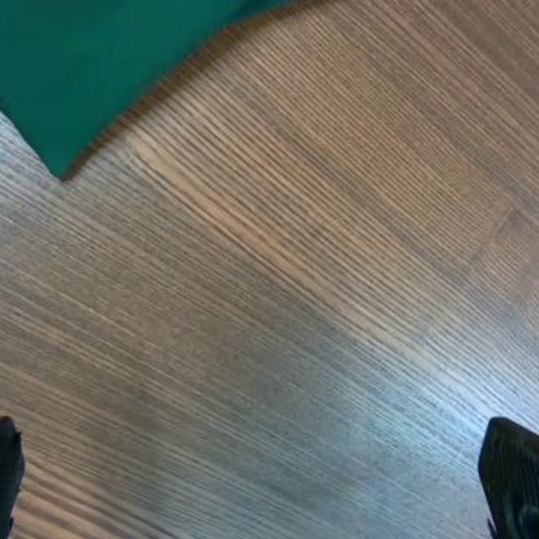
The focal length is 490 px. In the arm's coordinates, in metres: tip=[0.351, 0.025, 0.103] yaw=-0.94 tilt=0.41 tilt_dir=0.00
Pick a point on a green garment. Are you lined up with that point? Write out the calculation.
Green garment: at (66, 59)
Going straight down, the gripper lands at: (185, 316)
Gap right in the picture: about -0.040 m
Gap up in the picture: about 0.094 m
Picture right, in the arm's axes = (cos(yaw), sin(yaw)) = (cos(-0.94), sin(-0.94)) = (0.590, -0.808)
Picture up, in the arm's axes = (-sin(yaw), cos(yaw)) = (0.808, 0.590)
Move = gap right * picture right + gap up * picture up = -0.040 * (0.590, -0.808) + 0.094 * (0.808, 0.590) = (0.052, 0.088) m
Goal = tip + move = (0.351, 0.025) + (0.052, 0.088) = (0.403, 0.113) m
Length of the move = sqrt(0.052^2 + 0.088^2) = 0.102 m
Lined up (within 0.02 m)? 0.102 >= 0.02, so no
